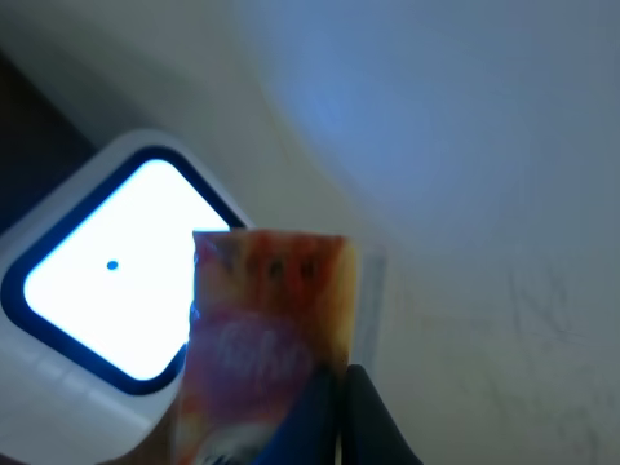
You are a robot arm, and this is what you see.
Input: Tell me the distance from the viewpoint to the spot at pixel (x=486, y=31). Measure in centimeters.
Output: 16.1
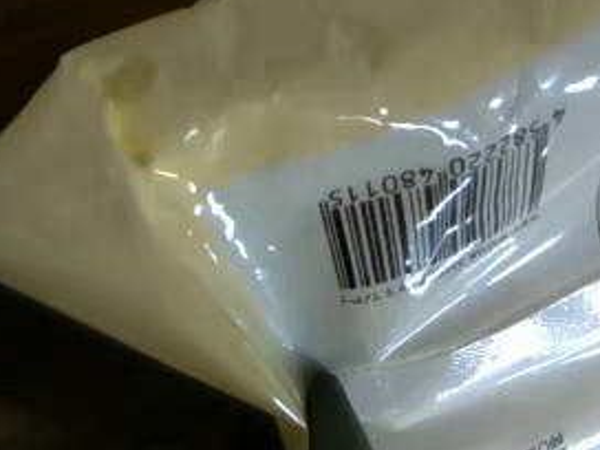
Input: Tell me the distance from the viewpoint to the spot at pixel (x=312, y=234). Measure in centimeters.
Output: 7.3
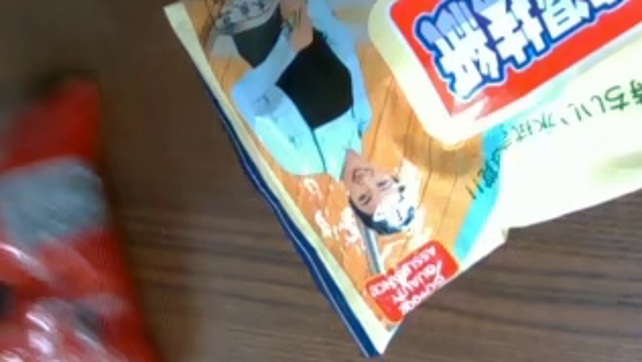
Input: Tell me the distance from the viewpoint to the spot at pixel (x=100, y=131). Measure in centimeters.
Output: 29.3
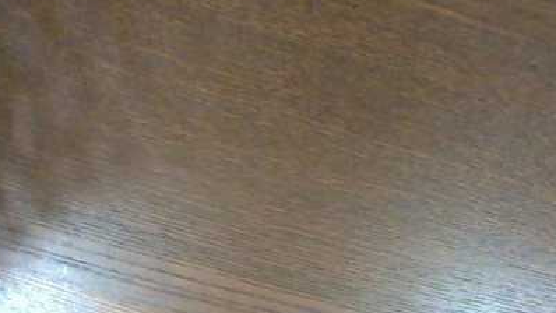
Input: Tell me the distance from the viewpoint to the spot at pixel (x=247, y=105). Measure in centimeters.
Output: 19.1
